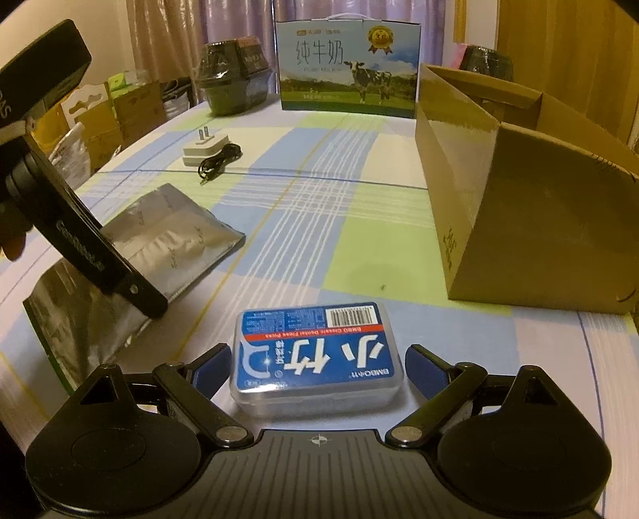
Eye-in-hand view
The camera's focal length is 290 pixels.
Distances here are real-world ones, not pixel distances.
[request] For the log: distance between pixel (202,387) and pixel (244,124)? Tell me briefly.
[reply] Roughly 0.537 m.
[request] Who's closer to the camera, pixel (202,387) or pixel (445,174)? Tell me briefly.
[reply] pixel (202,387)
[request] Depth-wise, which is further back, pixel (284,358) or pixel (253,42)? Tell me briefly.
[reply] Pixel (253,42) lies farther out.
[request] Can you estimate how far pixel (262,100) is from pixel (253,42)? Tell me briefly.
[reply] Close to 0.150 m.
[request] Range to pixel (296,173)? Tell me briefly.
[reply] The depth is 0.351 m.
[request] If I'm looking through this camera, how far away is pixel (262,100)? Tell me briefly.
[reply] Roughly 0.613 m from the viewpoint.
[request] What is the depth value of pixel (244,124)? Tell me briefly.
[reply] Approximately 0.509 m.
[request] Estimate, in the real 3D scene, the distance from pixel (445,174) to pixel (284,358). Tell me briefly.
[reply] 0.202 m or so.
